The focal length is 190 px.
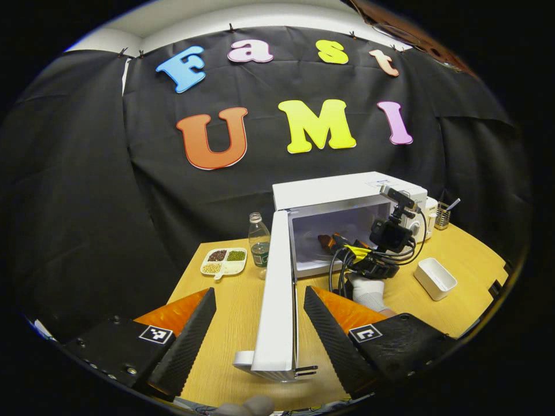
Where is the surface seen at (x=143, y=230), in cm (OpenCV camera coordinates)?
(-55.1, 10.3, 61.0)

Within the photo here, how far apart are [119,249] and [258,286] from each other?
57.1 cm

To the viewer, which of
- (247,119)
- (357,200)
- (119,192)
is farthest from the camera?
(247,119)

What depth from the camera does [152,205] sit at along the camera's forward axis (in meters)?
0.659

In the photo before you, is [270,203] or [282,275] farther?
[270,203]

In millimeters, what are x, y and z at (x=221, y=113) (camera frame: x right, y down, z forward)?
(-227, -454, 658)

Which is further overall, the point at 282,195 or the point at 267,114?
the point at 267,114

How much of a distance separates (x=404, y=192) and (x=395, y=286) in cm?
27.0

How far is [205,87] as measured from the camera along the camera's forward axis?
60.5 centimetres

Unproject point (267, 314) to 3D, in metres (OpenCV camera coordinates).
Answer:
(-0.007, 0.099, 0.128)

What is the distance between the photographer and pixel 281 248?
23.5cm

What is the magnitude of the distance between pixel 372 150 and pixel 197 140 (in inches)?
31.79

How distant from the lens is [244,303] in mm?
395

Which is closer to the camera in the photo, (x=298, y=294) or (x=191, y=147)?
(x=298, y=294)

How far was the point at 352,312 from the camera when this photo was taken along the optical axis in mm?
96

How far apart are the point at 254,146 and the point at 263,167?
11.0cm

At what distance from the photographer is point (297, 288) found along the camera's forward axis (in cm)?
43.1

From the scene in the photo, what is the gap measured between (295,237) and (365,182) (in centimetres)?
29.4

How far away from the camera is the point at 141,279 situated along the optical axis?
0.576m

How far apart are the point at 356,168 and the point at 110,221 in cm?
109.6

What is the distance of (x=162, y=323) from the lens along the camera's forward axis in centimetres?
7.3

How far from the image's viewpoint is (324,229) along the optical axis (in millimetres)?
598

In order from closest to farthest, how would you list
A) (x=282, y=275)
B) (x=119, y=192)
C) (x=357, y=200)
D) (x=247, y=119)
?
(x=282, y=275), (x=357, y=200), (x=119, y=192), (x=247, y=119)
